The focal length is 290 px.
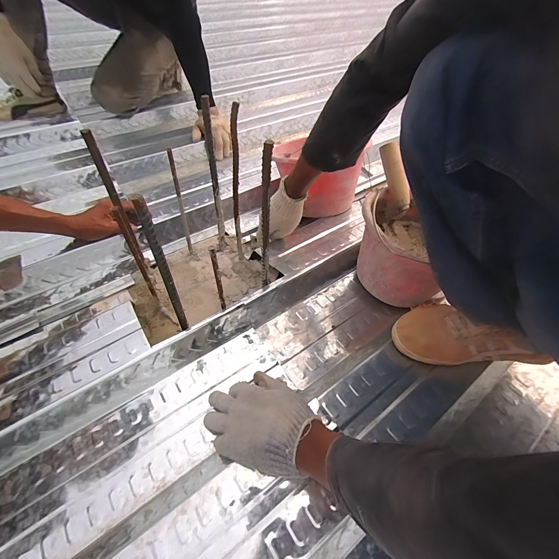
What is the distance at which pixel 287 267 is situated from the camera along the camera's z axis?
59.6 cm

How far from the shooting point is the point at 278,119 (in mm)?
1058

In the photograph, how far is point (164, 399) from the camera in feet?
1.519

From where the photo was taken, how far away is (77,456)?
406 mm

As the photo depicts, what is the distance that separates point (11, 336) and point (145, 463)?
35.9 centimetres

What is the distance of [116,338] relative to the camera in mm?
473

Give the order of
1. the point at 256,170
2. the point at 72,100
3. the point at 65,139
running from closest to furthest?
the point at 256,170, the point at 65,139, the point at 72,100

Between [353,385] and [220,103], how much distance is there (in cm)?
118.9

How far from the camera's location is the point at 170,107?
110.0 cm

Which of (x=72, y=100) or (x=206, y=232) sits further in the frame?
(x=72, y=100)

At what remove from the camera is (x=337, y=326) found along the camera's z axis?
1.851 ft

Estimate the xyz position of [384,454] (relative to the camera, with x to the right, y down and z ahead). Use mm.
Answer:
(85, 142, 235)

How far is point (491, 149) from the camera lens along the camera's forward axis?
0.260m

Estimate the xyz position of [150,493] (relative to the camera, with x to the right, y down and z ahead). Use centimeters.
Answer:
(-17.2, 28.5, 38.4)

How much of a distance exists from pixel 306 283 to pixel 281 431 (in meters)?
0.307

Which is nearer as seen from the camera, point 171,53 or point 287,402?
point 287,402

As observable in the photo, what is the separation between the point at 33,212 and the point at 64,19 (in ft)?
6.544

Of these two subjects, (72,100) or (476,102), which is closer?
(476,102)

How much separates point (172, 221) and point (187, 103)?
2.297ft

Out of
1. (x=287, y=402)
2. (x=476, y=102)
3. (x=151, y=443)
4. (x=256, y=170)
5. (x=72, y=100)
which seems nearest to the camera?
(x=476, y=102)

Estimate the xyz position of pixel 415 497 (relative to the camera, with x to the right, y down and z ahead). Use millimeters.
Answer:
(88, 142, 187)

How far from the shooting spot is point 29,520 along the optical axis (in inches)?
14.19

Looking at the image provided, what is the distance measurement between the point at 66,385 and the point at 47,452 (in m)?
0.092
